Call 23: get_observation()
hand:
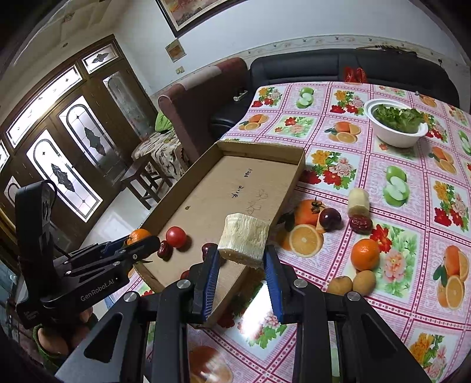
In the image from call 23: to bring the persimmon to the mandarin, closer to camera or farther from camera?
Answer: closer
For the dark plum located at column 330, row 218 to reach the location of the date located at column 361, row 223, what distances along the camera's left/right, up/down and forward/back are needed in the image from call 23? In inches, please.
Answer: right 1.5 in, down 0.2 in, back 0.8 in
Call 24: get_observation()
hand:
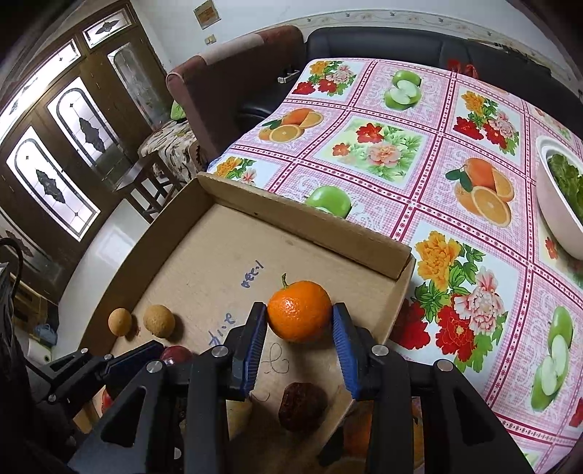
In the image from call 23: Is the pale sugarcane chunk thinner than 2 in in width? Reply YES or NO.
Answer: YES
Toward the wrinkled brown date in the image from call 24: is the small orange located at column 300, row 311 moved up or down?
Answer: down
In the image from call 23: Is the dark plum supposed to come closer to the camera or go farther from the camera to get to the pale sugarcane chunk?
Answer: closer
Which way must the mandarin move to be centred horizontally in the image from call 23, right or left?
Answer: left
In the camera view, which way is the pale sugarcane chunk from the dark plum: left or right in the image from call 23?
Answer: left
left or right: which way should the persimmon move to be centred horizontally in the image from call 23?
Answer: left
